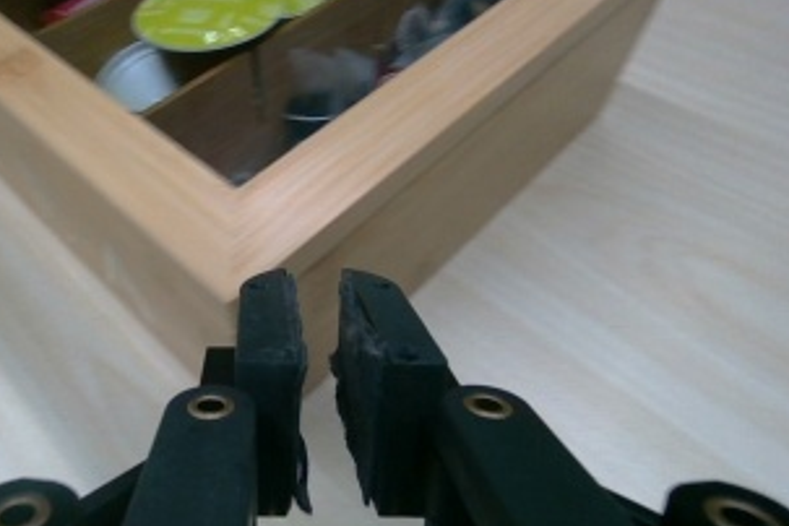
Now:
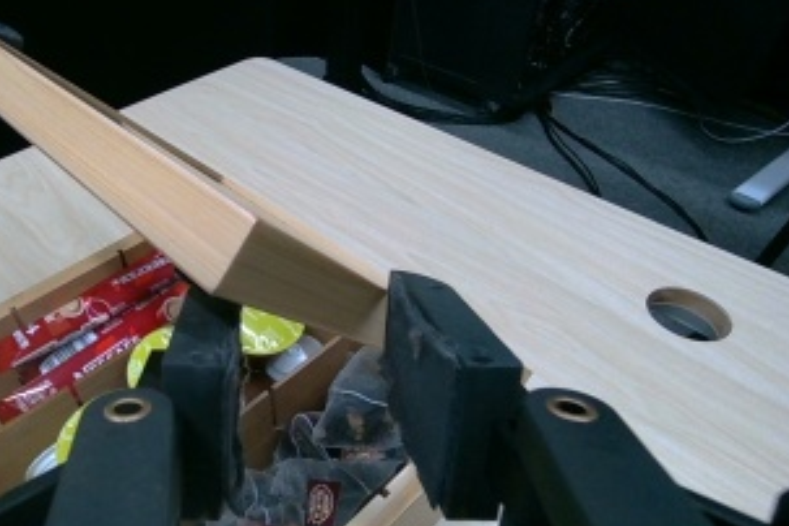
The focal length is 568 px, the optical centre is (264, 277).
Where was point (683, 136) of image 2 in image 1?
out of view
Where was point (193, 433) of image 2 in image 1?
on the gripper
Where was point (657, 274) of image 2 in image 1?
out of view
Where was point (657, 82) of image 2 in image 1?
out of view
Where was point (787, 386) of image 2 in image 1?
out of view
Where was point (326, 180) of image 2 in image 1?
out of view
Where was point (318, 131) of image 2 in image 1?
out of view
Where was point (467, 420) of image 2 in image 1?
on the gripper
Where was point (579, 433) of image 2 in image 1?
on the gripper
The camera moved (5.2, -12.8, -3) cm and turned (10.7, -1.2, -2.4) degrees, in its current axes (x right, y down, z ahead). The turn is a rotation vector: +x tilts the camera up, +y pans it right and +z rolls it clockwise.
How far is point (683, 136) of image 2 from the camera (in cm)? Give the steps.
In image 1: out of view, so can't triangulate
Estimated depth ≈ 169.3 cm
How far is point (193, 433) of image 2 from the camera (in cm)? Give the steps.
In image 1: it moves with the camera, so can't triangulate
Estimated depth ≈ 7.5 cm
